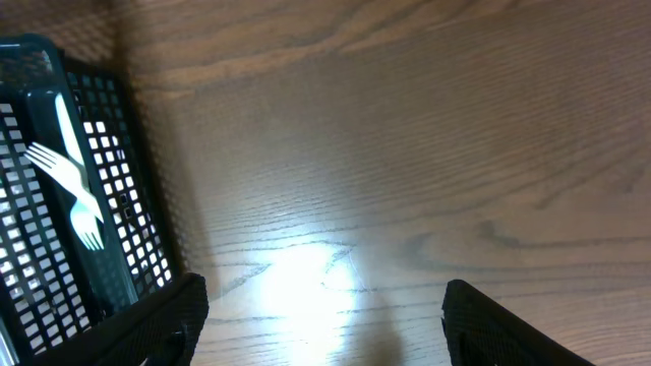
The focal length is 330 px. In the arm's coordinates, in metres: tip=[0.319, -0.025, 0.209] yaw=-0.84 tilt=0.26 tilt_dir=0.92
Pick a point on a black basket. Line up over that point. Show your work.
Black basket: pixel (42, 264)
Going straight down, the gripper lands at: (336, 178)
Error right in the image ≈ -0.275 m
Error up in the image ≈ -0.079 m
Image right, in the arm's axes = (cos(yaw), sin(yaw)) = (cos(-0.84), sin(-0.84)) = (0.667, -0.745)
Image up, in the arm's axes = (-sin(yaw), cos(yaw)) = (0.745, 0.667)
Move = error right × image right + error up × image up = -0.275 × (0.667, -0.745) + (-0.079) × (0.745, 0.667) = (-0.242, 0.152) m
Goal = tip + move = (0.319, -0.025) + (-0.242, 0.152) = (0.077, 0.127) m
Length of the move = √((-0.242)² + 0.152²) = 0.286 m
Lined up before moving (within 0.02 m)? 0.286 ≥ 0.02, so no
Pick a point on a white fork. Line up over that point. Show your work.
White fork: pixel (68, 175)
Going straight down, the gripper lands at: (336, 178)
Error right in the image ≈ -0.255 m
Error up in the image ≈ 0.003 m
Image right, in the arm's axes = (cos(yaw), sin(yaw)) = (cos(-0.84), sin(-0.84)) = (0.667, -0.745)
Image up, in the arm's axes = (-sin(yaw), cos(yaw)) = (0.745, 0.667)
Move = error right × image right + error up × image up = -0.255 × (0.667, -0.745) + 0.003 × (0.745, 0.667) = (-0.168, 0.192) m
Goal = tip + move = (0.319, -0.025) + (-0.168, 0.192) = (0.151, 0.167) m
Length of the move = √((-0.168)² + 0.192²) = 0.255 m
Lined up before moving (within 0.02 m)? 0.255 ≥ 0.02, so no
